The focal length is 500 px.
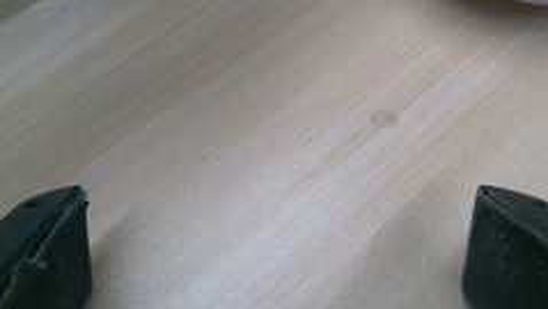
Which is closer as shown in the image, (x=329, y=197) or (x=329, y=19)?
(x=329, y=197)

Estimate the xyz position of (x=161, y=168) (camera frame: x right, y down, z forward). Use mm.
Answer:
(-26, 3, 115)

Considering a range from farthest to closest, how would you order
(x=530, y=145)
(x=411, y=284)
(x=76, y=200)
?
(x=530, y=145) > (x=411, y=284) > (x=76, y=200)

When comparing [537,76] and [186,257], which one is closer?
[186,257]

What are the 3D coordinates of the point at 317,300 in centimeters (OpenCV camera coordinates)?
(0.9, 3.0, 10.2)

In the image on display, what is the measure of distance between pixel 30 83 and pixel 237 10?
2.35 inches

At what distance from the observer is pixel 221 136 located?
0.12 metres

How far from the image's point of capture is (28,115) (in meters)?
0.12

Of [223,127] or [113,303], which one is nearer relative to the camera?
[113,303]

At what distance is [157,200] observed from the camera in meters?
0.11

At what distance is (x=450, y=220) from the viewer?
0.11 metres

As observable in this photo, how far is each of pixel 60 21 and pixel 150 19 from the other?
2.5cm

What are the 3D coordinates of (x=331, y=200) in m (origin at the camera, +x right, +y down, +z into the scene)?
(0.013, 0.011, 0.114)

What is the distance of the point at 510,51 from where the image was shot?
14.2 cm

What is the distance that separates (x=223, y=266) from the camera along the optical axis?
104 millimetres

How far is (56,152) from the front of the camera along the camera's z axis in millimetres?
114

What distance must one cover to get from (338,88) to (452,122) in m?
0.03

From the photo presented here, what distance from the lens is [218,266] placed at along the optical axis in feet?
0.34

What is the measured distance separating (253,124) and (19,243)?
0.07 meters

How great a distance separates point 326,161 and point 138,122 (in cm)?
4.7

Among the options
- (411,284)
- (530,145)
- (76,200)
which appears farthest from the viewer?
(530,145)

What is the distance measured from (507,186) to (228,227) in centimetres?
6.5

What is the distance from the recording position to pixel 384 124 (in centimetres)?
12.6
